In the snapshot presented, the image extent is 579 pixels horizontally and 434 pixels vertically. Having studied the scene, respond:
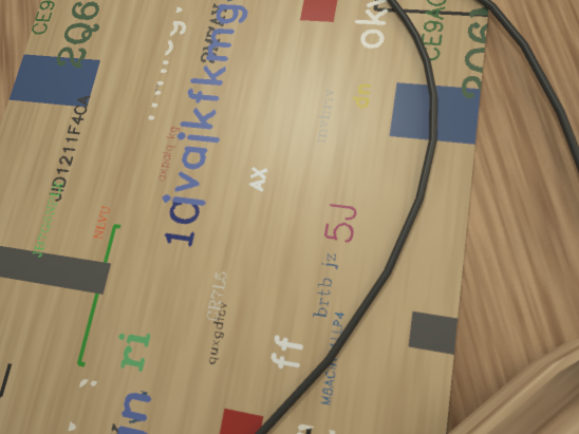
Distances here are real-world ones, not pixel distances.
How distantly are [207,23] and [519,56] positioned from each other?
13.7 cm

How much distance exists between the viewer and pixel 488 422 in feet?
0.481

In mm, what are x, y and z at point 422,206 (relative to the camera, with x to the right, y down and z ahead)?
(52, -4, 190)

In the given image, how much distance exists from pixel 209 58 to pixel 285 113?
0.046 metres

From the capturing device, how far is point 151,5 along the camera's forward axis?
0.238 metres

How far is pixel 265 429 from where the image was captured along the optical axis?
176 mm

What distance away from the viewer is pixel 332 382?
179mm

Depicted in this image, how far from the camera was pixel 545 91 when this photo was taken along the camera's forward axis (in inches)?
7.55

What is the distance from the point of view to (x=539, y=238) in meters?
0.182

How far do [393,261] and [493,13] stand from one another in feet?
0.371

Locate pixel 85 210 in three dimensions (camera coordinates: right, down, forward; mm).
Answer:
(-88, -3, 215)

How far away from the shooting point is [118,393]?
0.192 metres

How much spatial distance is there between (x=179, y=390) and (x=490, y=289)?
12.3 cm

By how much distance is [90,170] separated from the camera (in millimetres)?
220

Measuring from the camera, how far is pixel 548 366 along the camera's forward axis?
14.9 centimetres

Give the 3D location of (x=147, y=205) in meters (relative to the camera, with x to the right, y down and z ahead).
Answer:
(-0.060, -0.005, 0.211)

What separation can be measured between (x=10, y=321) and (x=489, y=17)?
0.239 m
